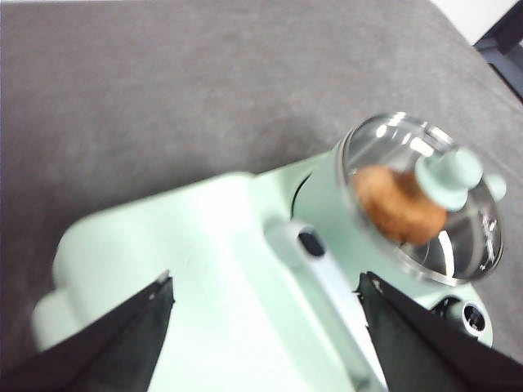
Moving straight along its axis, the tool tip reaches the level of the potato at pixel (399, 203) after 16.5 centimeters.
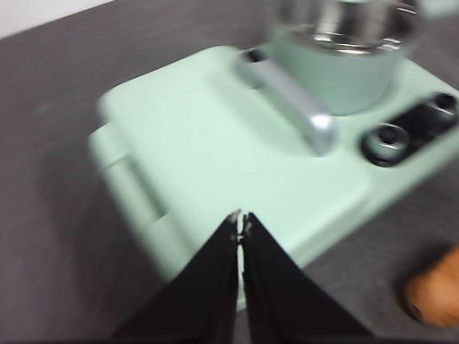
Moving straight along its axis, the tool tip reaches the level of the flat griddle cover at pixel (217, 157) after 23.3 centimeters.
